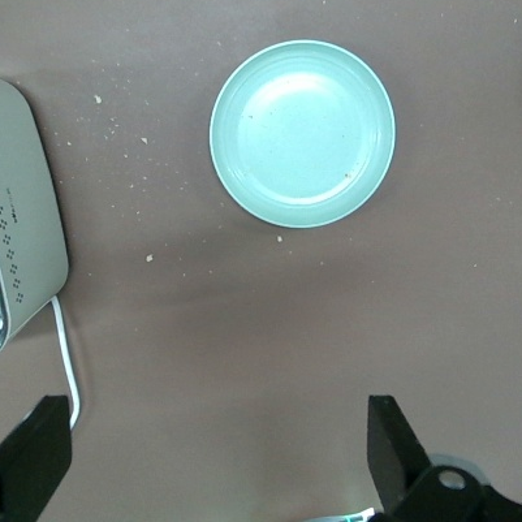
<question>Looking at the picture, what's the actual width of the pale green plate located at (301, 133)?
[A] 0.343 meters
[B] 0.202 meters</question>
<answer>[B]</answer>
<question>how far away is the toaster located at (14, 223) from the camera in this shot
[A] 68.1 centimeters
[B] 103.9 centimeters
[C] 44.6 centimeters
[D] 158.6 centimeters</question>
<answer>[C]</answer>
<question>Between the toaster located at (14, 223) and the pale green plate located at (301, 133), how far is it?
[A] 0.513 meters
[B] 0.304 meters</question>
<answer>[B]</answer>
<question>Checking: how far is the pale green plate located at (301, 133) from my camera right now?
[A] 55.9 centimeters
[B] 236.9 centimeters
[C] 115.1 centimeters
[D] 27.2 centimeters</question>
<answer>[A]</answer>
